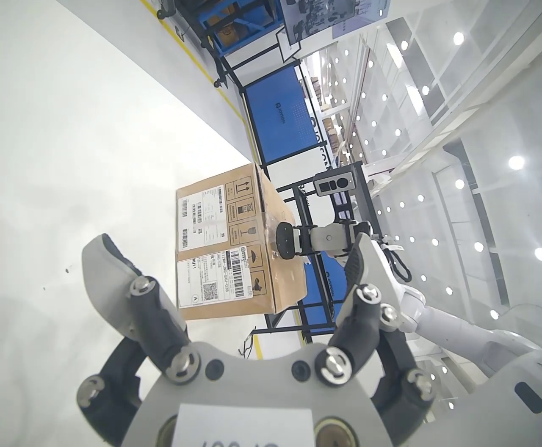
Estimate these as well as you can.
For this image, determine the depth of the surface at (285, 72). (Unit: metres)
3.4 meters.
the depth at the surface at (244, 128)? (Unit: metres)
3.4 meters.
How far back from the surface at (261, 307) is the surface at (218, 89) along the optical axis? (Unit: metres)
2.4 meters.
